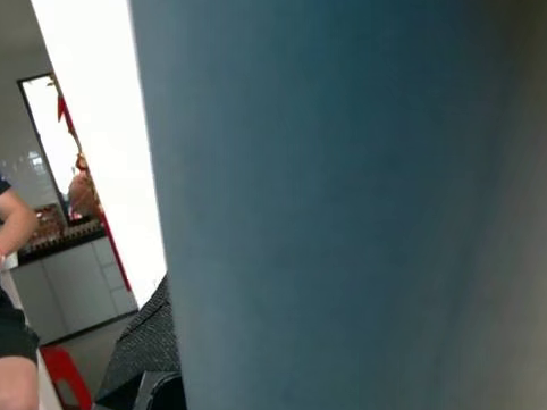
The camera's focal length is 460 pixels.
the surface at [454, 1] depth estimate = 5.2 cm.
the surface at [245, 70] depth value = 6.1 cm.
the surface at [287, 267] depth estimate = 7.1 cm.
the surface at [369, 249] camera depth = 6.7 cm.
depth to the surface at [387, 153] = 6.1 cm.
